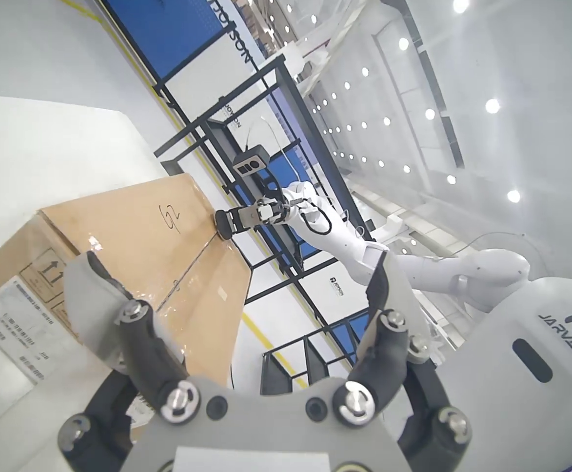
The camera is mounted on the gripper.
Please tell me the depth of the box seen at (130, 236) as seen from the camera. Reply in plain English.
Its depth is about 0.22 m.

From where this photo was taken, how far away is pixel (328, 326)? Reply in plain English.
About 1.79 m.

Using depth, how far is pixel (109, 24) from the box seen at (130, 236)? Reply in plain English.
Estimated: 3.58 m.

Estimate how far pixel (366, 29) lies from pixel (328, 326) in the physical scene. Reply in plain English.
Approximately 5.86 m.

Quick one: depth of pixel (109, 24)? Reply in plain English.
Roughly 2.27 m from the viewpoint.

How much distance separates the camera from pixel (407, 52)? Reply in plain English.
Roughly 4.48 m from the viewpoint.

